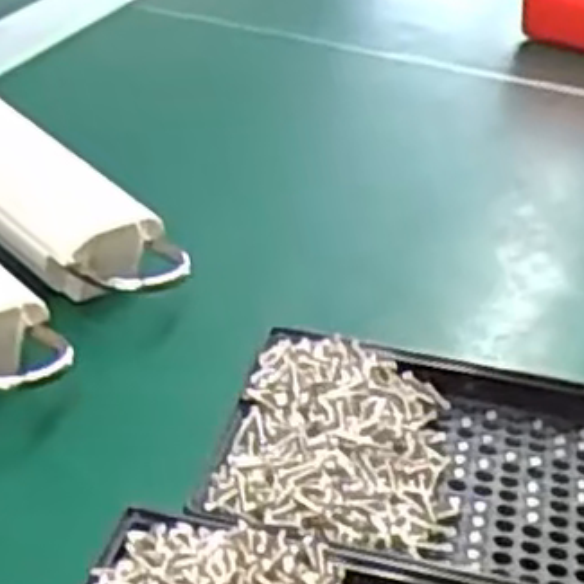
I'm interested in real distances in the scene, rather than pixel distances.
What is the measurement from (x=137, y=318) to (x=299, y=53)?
30.5 centimetres

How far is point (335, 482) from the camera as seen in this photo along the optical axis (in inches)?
10.65

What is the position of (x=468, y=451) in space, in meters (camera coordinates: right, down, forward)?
(0.043, 0.039, 0.303)

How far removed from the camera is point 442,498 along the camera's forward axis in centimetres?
28.5

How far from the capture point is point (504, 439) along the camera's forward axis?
311 mm

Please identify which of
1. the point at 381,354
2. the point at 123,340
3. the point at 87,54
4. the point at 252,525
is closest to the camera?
the point at 252,525

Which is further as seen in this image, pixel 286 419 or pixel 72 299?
pixel 72 299

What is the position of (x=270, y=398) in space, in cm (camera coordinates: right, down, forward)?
(-0.5, 2.5, 29.9)

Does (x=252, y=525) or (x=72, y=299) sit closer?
(x=252, y=525)

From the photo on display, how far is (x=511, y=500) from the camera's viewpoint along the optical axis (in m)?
0.288

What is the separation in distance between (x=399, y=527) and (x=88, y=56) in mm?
408

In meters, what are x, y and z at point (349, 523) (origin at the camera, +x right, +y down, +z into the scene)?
(0.012, 0.049, 0.262)

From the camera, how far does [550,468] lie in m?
0.303

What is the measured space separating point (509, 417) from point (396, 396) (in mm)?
31

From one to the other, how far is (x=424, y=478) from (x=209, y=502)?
0.055m

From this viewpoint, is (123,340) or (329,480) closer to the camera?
(329,480)

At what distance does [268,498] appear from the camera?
262mm

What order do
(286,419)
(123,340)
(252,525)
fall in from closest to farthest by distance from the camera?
1. (252,525)
2. (286,419)
3. (123,340)

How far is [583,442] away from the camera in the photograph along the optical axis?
31.4cm

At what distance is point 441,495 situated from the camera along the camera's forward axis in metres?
0.285

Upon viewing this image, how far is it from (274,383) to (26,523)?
69 mm

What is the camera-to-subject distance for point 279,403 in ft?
0.976

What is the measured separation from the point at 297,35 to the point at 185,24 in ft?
0.188
